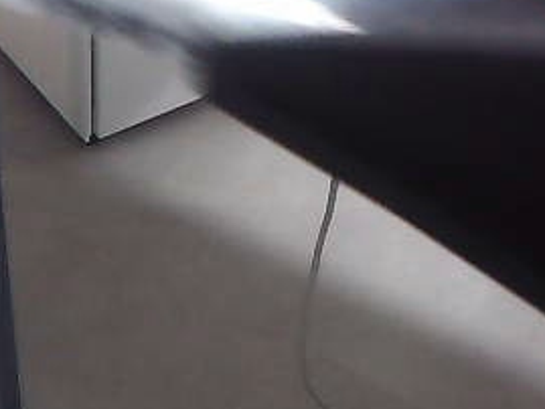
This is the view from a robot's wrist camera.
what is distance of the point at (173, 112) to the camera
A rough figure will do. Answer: 1.5 metres
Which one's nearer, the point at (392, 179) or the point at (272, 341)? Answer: The point at (392, 179)
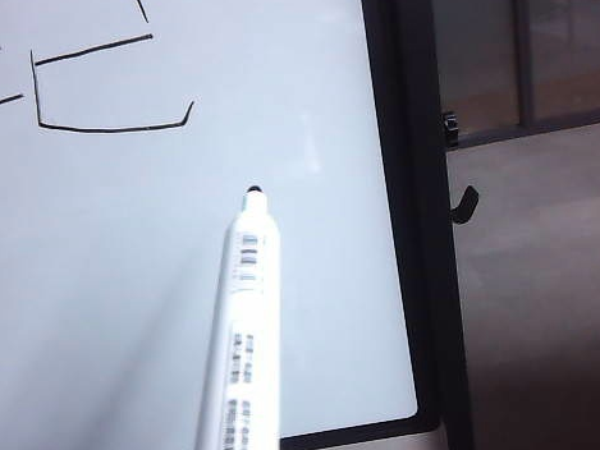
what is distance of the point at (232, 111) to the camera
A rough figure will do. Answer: 0.4 metres
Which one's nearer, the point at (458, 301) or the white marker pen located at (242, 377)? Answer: The white marker pen located at (242, 377)
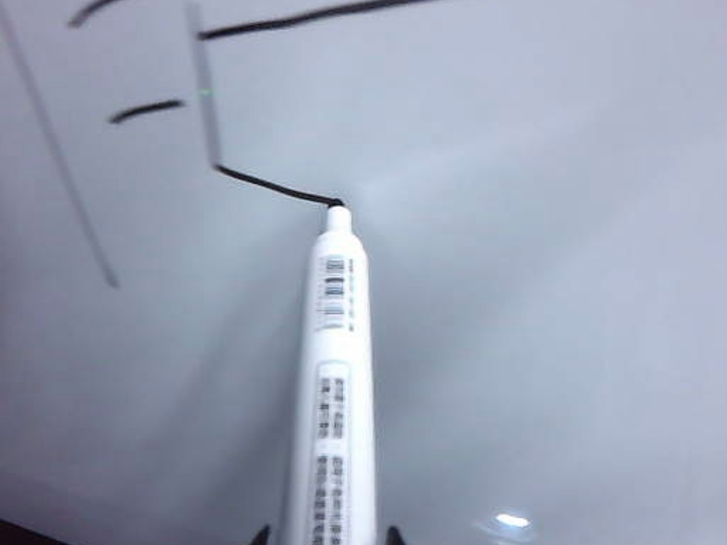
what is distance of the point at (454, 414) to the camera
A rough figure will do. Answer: 0.2 metres
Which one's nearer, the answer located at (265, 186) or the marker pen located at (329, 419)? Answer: The marker pen
